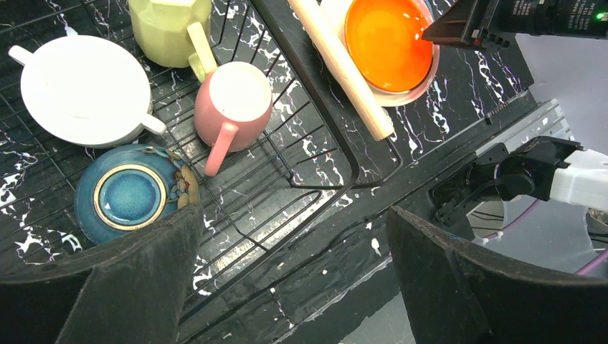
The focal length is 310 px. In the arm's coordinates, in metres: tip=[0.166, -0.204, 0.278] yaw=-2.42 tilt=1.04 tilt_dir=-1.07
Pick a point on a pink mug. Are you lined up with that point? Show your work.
Pink mug: pixel (233, 104)
Spot straight below the gripper: (224, 212)
Offset right in the image: about -0.010 m, ignoring height (the point only appears right of the landing spot because of the viewpoint)
Offset up in the image: about 0.097 m
Image right, in the arm's axes = (cos(yaw), sin(yaw)) = (cos(-2.42), sin(-2.42)) = (-0.751, -0.661)
Image up, in the arm's axes = (-sin(yaw), cos(yaw)) = (0.661, -0.751)
Move = offset right * image right + offset up * image up = -0.010 * (-0.751, -0.661) + 0.097 * (0.661, -0.751) = (0.072, -0.066) m
New position = tip + move = (0.166, -0.204) + (0.072, -0.066) = (0.238, -0.270) m
Length of the move = sqrt(0.072^2 + (-0.066)^2) = 0.098 m
Lined up (within 0.02 m)? 0.098 >= 0.02, so no
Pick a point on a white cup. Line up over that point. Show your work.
White cup: pixel (82, 89)
Spot straight below the gripper: (224, 212)
Offset right in the image: about -0.144 m
Offset up in the image: about 0.113 m
Image right, in the arm's axes = (cos(yaw), sin(yaw)) = (cos(-2.42), sin(-2.42)) = (-0.751, -0.661)
Image up, in the arm's axes = (-sin(yaw), cos(yaw)) = (0.661, -0.751)
Move = offset right * image right + offset up * image up = -0.144 * (-0.751, -0.661) + 0.113 * (0.661, -0.751) = (0.183, 0.010) m
New position = tip + move = (0.166, -0.204) + (0.183, 0.010) = (0.349, -0.194) m
Length of the move = sqrt(0.183^2 + 0.010^2) = 0.183 m
Lined up already (within 0.02 m)? 0.183 >= 0.02, so no
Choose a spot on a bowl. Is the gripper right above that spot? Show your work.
Bowl: pixel (133, 193)
Spot straight below the gripper: (224, 212)
Offset right in the image: about -0.093 m
Offset up in the image: about 0.015 m
Image right, in the arm's axes = (cos(yaw), sin(yaw)) = (cos(-2.42), sin(-2.42)) = (-0.751, -0.661)
Image up, in the arm's axes = (-sin(yaw), cos(yaw)) = (0.661, -0.751)
Move = offset right * image right + offset up * image up = -0.093 * (-0.751, -0.661) + 0.015 * (0.661, -0.751) = (0.080, 0.050) m
New position = tip + move = (0.166, -0.204) + (0.080, 0.050) = (0.246, -0.154) m
Length of the move = sqrt(0.080^2 + 0.050^2) = 0.094 m
Lined up (within 0.02 m)? 0.094 >= 0.02, so no
